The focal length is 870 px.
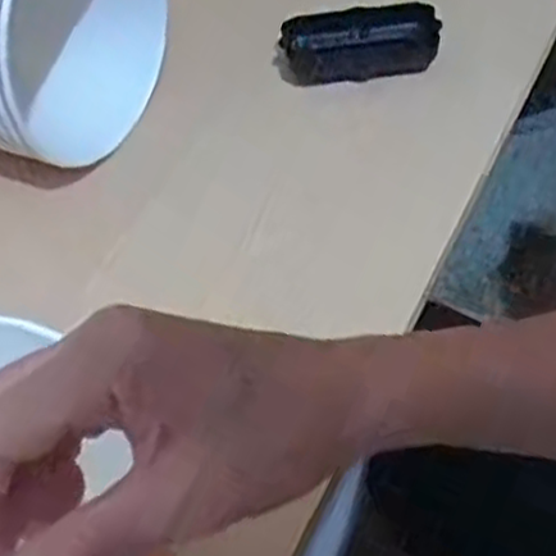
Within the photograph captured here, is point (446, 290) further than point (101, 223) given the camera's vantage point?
Yes

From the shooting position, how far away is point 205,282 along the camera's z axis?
1.067 m

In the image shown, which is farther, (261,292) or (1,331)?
(261,292)

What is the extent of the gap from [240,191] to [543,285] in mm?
544

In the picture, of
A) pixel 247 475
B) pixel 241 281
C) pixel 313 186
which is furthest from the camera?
pixel 241 281

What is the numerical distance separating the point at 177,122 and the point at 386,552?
1.908ft

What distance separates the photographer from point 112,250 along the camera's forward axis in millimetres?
1048

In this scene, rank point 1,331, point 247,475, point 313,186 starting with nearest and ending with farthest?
point 247,475, point 1,331, point 313,186

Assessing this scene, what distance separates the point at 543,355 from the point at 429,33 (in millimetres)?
354

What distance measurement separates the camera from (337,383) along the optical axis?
29.9cm

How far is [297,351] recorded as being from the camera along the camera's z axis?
296 mm

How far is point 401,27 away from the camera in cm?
62.3

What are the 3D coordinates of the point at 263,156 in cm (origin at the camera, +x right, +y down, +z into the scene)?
(-1.5, -13.2, 95.2)

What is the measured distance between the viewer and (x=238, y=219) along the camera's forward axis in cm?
101.4

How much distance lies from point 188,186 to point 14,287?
0.811ft

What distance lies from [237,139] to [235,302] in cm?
22.1

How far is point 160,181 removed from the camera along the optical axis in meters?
1.000

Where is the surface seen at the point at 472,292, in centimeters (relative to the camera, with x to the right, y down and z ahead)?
(29.2, 2.2, 128.7)

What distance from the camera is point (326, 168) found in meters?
0.941

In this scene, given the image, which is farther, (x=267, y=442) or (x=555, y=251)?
(x=555, y=251)

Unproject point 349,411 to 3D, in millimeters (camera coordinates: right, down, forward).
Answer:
(24, 46, 294)

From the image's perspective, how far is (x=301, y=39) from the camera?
62.4cm

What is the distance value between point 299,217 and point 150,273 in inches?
7.93
